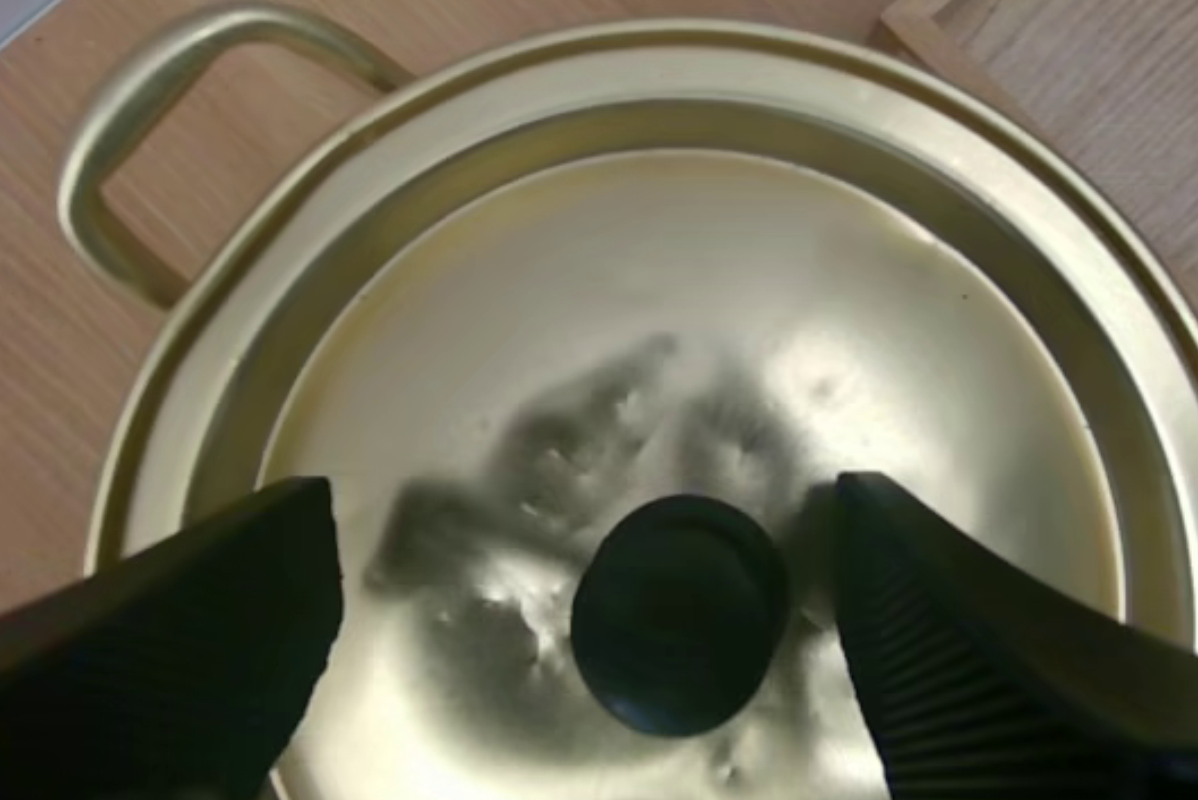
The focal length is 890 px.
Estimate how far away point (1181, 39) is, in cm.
19.9
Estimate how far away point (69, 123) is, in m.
0.214
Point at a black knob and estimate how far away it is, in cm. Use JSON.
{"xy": [682, 613], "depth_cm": 10.0}
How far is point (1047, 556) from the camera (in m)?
0.127
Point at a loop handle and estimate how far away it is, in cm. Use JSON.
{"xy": [130, 105], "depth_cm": 12.1}
